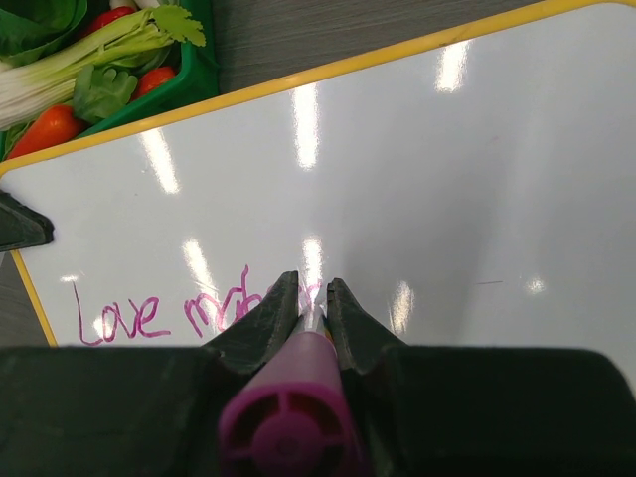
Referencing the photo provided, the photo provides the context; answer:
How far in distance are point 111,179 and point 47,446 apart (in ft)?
0.703

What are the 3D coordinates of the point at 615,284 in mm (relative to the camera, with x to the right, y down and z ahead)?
(122, 19, 159)

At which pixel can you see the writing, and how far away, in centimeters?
(149,314), 23.3 centimeters

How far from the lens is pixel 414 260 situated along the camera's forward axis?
0.182 metres

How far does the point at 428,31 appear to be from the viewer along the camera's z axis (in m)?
0.330

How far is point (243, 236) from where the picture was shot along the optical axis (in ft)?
0.665

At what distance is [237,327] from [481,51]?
0.137 m

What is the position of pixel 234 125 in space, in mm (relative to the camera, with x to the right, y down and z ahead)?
(-41, -54, 186)

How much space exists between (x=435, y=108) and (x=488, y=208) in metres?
0.048

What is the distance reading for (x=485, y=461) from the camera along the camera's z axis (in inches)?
1.14

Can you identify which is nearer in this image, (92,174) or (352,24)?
(92,174)

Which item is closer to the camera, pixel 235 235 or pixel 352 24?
pixel 235 235

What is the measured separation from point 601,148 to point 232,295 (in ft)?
0.597

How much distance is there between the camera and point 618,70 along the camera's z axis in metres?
0.140

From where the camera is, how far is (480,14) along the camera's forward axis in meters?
0.311

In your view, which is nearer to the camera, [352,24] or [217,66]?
[352,24]

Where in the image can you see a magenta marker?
(290, 417)

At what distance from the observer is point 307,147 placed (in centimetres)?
18.0

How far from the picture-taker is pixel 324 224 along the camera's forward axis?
189 millimetres
